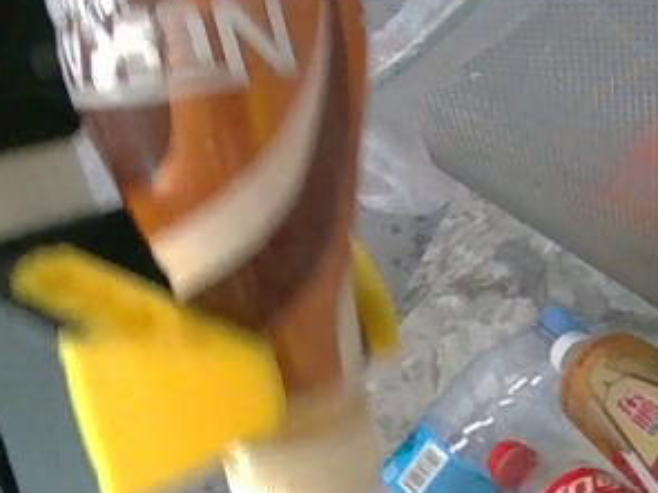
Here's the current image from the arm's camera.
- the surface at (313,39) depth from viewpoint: 14 centimeters
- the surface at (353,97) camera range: 15 centimeters
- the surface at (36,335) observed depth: 15 centimeters
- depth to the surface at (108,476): 15 centimeters
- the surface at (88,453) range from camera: 15 centimeters
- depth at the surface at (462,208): 84 centimeters
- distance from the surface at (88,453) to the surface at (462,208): 71 centimeters
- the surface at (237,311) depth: 15 centimeters
